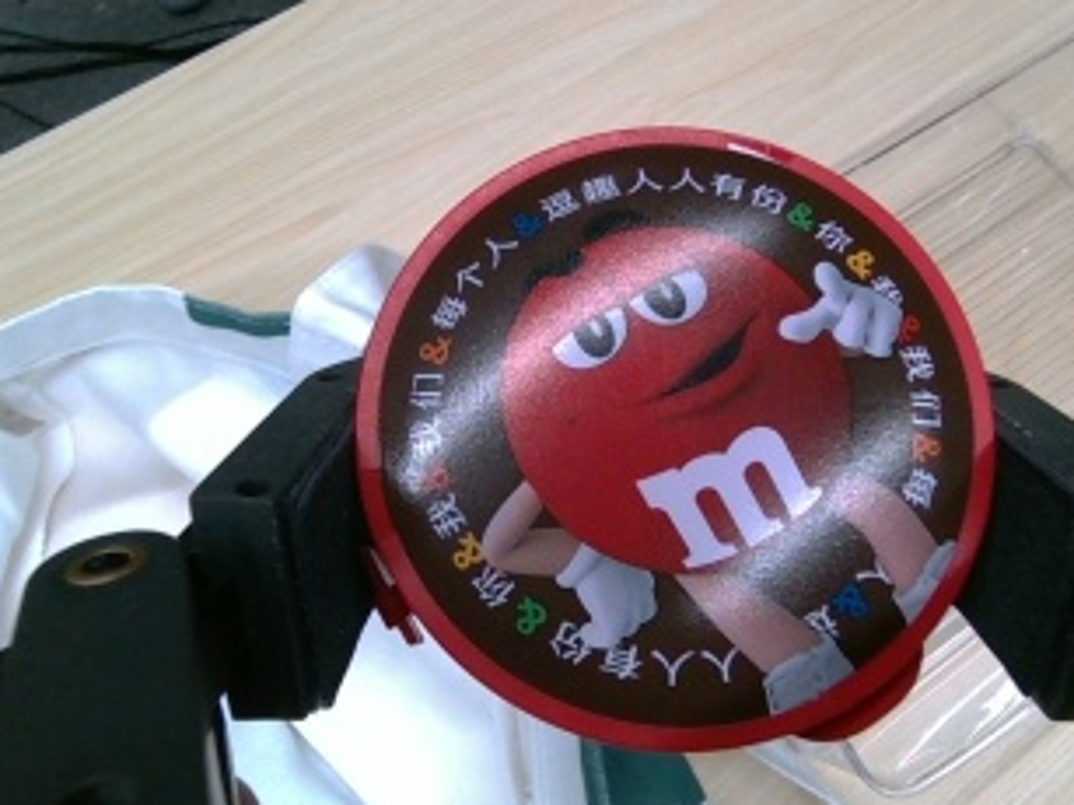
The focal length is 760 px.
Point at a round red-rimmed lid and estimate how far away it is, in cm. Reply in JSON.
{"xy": [673, 404], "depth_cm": 8.4}
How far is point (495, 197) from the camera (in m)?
0.088
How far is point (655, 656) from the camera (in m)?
0.078
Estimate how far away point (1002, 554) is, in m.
0.085
